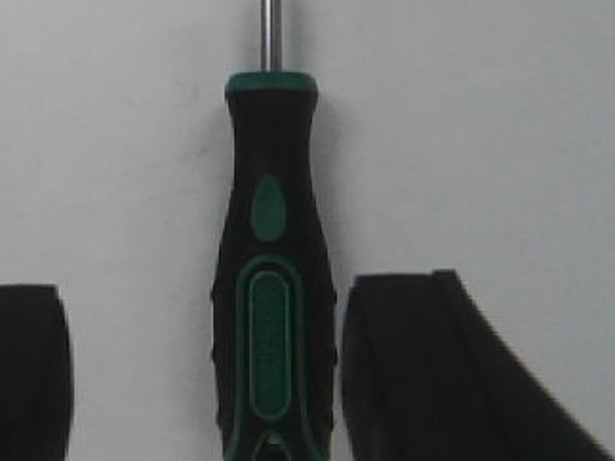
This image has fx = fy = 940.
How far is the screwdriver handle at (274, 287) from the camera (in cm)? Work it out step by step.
Actual size ≈ 3.0 cm
Edge pixels: (214, 287), (332, 287)
Size in pixels = 332 − 214 = 118 px
Depth = focal length × actual size / size in pixels = 940 × 3.0 / 118 = 23.9 cm
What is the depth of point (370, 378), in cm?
9.5
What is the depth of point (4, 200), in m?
0.284
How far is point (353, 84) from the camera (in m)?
0.273
